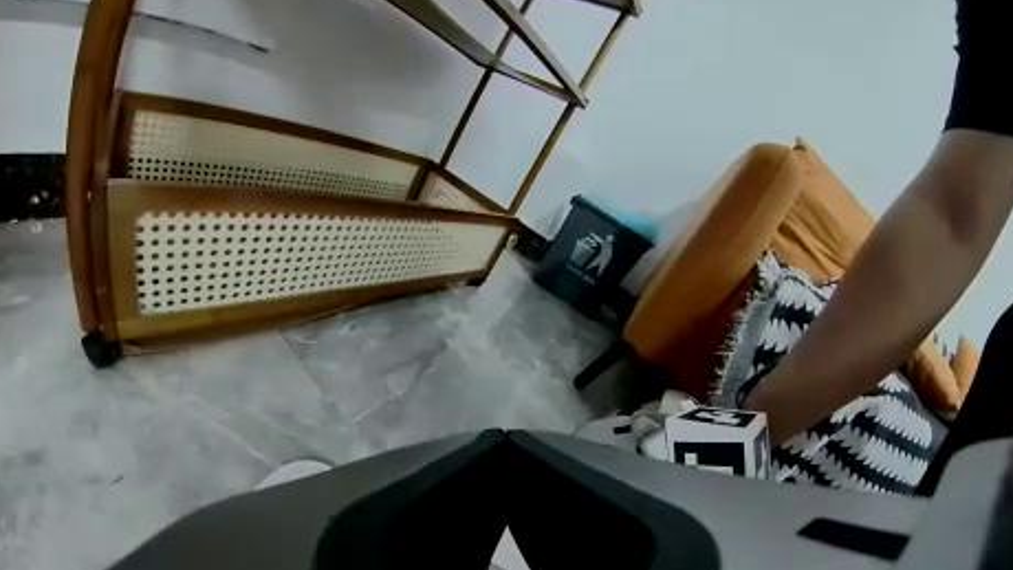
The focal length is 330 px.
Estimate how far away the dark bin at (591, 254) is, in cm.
96.9
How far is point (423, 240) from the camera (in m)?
0.481
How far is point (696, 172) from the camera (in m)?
0.975
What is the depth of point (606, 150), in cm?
105.7
